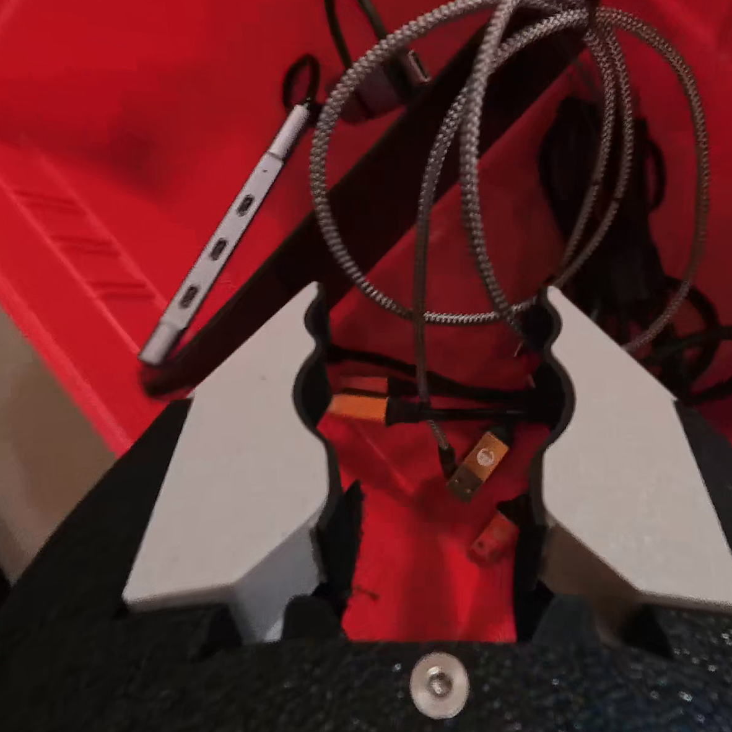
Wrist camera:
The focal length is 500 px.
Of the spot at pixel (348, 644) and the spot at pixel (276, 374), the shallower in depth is the spot at pixel (348, 644).
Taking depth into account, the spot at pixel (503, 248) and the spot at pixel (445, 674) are 181 mm apart.
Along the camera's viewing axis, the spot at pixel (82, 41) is 214 mm out.
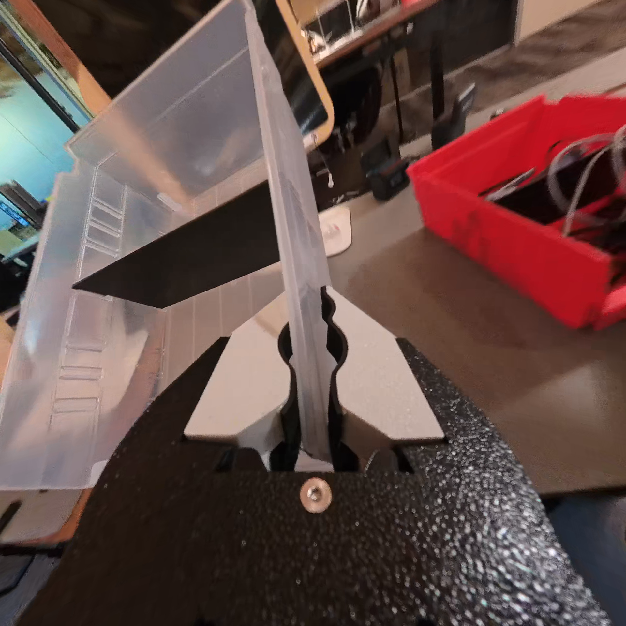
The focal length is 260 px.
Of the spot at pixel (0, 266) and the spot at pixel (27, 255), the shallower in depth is the spot at pixel (0, 266).
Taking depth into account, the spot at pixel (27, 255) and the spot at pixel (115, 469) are 3285 mm apart.
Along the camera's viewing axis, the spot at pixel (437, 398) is 73 mm out.
